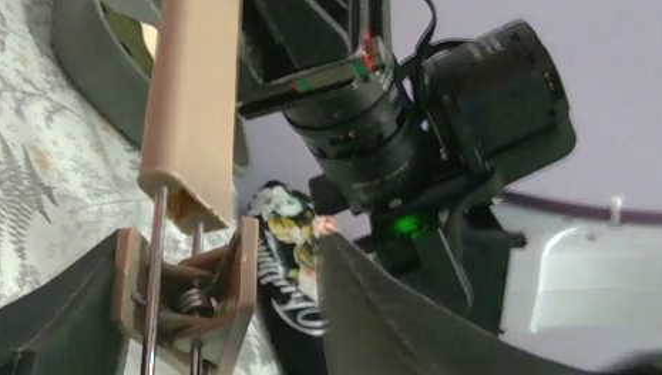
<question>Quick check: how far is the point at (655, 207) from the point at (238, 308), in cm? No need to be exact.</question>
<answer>72 centimeters</answer>
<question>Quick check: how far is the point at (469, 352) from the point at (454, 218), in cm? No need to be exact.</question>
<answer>24 centimeters</answer>
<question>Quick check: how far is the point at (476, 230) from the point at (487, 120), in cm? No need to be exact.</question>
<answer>6 centimeters</answer>
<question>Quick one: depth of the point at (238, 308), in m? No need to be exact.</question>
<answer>0.12 meters</answer>
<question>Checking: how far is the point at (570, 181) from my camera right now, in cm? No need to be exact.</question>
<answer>75 centimeters</answer>
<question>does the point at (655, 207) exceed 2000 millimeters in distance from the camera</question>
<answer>No</answer>
